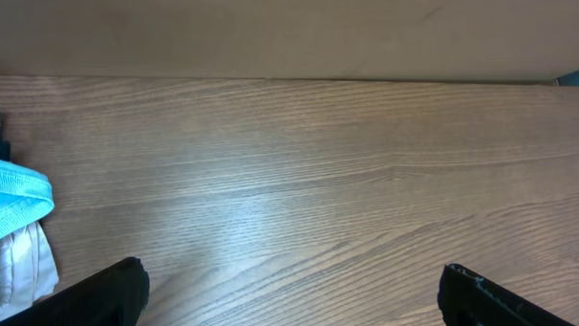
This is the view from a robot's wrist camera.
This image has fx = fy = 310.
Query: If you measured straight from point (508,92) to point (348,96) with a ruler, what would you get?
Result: Straight line: 41.6 centimeters.
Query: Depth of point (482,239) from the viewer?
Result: It's roughly 53.8 centimeters from the lens.
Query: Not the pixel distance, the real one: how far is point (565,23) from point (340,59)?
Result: It's about 32.8 centimeters.
